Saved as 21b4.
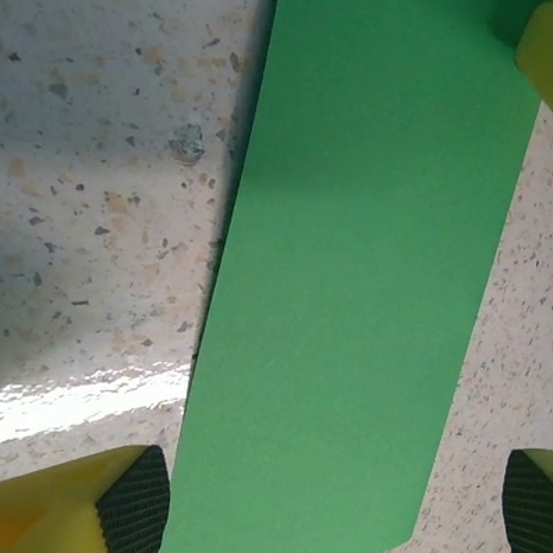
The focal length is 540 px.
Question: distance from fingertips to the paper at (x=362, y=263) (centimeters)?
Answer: 6.9 cm

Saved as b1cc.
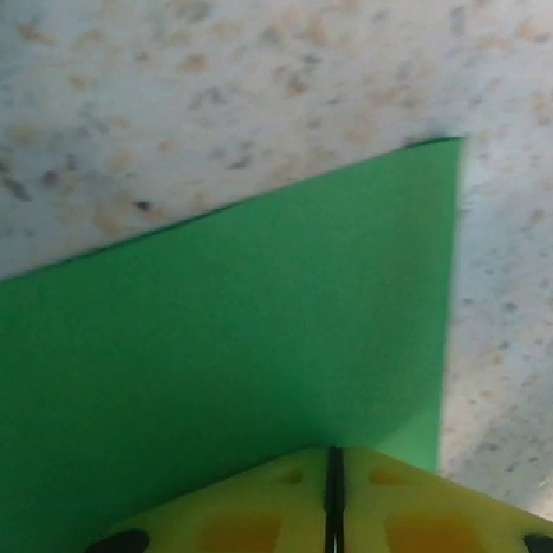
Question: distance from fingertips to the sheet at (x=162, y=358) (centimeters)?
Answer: 4.4 cm

